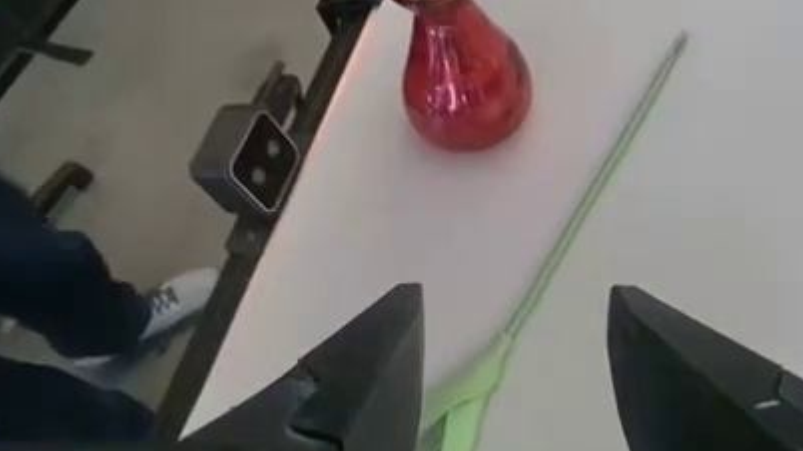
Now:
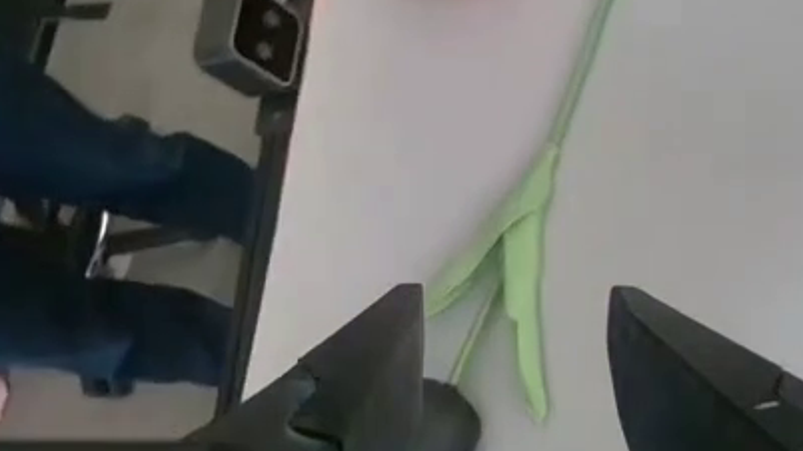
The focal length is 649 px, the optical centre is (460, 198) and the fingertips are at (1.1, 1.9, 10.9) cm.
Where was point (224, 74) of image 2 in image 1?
[213, 188]
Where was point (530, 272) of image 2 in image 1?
out of view
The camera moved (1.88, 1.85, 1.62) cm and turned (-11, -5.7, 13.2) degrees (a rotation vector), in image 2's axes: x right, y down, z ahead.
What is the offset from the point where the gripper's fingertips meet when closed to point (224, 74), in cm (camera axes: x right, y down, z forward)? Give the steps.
Same point in image 1: (213, 188)
Lens distortion: small
Corrected for the turn = (213, 188) rotated by (11, 5.7, -13.2) degrees = (271, 114)
Parallax in x = 271 - 224 = 47 px
Pixels from centre = 271 - 460 = -189 px
Depth = (focal length * move right - pixels from centre * move ahead) / parallax = (649 * 1.88 - (-189) * 1.62) / 47 = (1220.12 - (-306.18)) / 47 = 1526.3 / 47 = 32.5 cm
Right of the camera = (x - centre x) * depth / focal length = (224 - 460) * 32.5 / 649 = -11.8 cm
Down from the camera = (y - centre y) * depth / focal length = (74 - 198) * 32.5 / 649 = -6.2 cm
Offset = (right, down, depth) - fingertips = (-11.8, -6.2, 32.5) - (1.1, 1.9, 10.9) = (-12.9, -8.1, 21.6) cm
If I closed now, would that point be between the fingertips? no
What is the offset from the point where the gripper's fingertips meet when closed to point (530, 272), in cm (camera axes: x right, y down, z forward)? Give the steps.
Same point in image 1: out of view, so can't triangulate
Depth ~ 26.6 cm
Right of the camera = (x - centre x) * depth / focal length = (530 - 460) * 26.6 / 649 = 2.9 cm
Down from the camera = (y - centre y) * depth / focal length = (272 - 198) * 26.6 / 649 = 3.0 cm
Offset = (right, down, depth) - fingertips = (2.9, 3.0, 26.6) - (1.1, 1.9, 10.9) = (1.8, 1.1, 15.7) cm
If I closed now, would that point be between the fingertips? no
